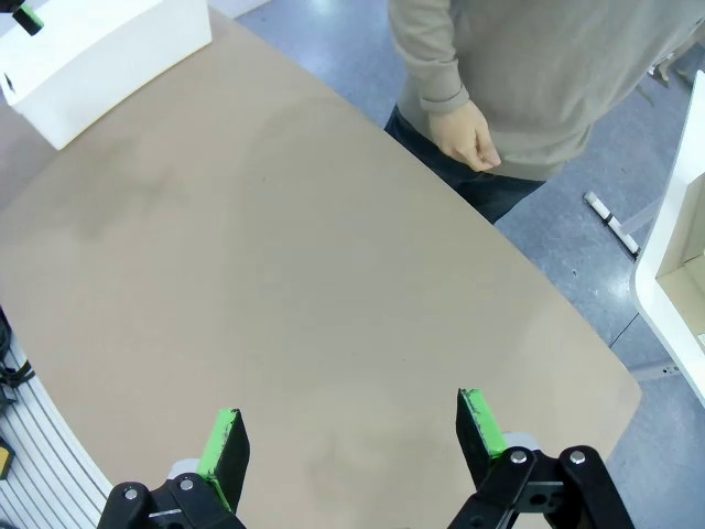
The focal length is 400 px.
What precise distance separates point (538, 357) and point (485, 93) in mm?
368

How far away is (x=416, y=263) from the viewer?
0.50 meters

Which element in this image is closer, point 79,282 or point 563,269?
point 79,282

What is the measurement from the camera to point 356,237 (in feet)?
1.66

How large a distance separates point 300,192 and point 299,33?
71.84 inches

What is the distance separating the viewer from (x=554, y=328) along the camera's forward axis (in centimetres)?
49.3

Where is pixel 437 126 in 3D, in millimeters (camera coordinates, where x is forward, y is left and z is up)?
(512, -116, 201)

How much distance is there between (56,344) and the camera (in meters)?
0.43

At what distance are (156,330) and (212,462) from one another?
0.40 metres

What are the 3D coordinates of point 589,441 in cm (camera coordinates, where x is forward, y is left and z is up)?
(45.1, -32.7, -23.0)

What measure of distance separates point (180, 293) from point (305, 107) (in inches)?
12.67

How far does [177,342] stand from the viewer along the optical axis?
0.45m

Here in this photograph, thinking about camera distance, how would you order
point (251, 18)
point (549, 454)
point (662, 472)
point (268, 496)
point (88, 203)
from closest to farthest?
point (268, 496) → point (549, 454) → point (88, 203) → point (662, 472) → point (251, 18)

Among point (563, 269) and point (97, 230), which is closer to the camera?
point (97, 230)

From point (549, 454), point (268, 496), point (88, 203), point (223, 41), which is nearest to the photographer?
point (268, 496)

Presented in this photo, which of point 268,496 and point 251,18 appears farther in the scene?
point 251,18

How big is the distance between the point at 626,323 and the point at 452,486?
149.1cm

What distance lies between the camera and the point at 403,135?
72.4 cm

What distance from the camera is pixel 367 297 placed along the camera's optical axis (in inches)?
19.04

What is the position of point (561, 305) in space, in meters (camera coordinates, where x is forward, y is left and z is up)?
(0.504, -0.290, -0.043)

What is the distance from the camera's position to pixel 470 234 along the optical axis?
1.713 feet

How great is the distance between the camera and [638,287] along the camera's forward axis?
531 millimetres

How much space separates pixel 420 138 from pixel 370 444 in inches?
20.29
